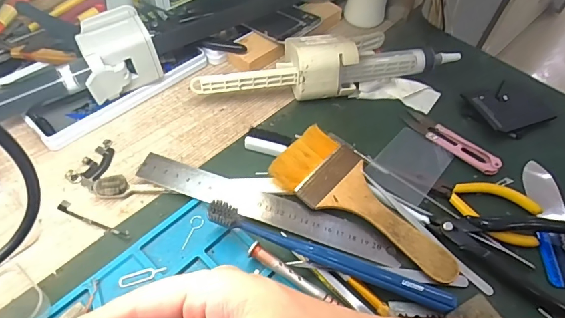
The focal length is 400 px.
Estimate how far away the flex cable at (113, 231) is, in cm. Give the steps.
Edge pixels: (59, 204), (128, 238)
Real size across the line of sight ≈ 6.1 cm
Size in pixels = √((128 − 59)² + (238 − 204)²) = 77 px
Distance = focal length × real size ÷ size in pixels = 400 × 6.1 ÷ 77 = 31.7 cm
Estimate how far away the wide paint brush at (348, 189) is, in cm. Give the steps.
Edge pixels: (283, 151), (459, 272)
Real size across the line of sight ≈ 17.5 cm
Size in pixels = √((459 − 283)² + (272 − 151)²) = 214 px
Distance = focal length × real size ÷ size in pixels = 400 × 17.5 ÷ 214 = 32.7 cm
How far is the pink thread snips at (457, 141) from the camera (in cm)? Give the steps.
Edge pixels: (404, 115), (499, 170)
Real size across the line of sight ≈ 10.5 cm
Size in pixels = √((499 − 404)² + (170 − 115)²) = 110 px
Distance = focal length × real size ÷ size in pixels = 400 × 10.5 ÷ 110 = 38.2 cm
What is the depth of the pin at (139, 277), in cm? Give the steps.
Edge pixels: (117, 284), (166, 268)
Real size across the line of sight ≈ 3.7 cm
Size in pixels = √((166 − 117)² + (284 − 268)²) = 52 px
Distance = focal length × real size ÷ size in pixels = 400 × 3.7 ÷ 52 = 28.5 cm
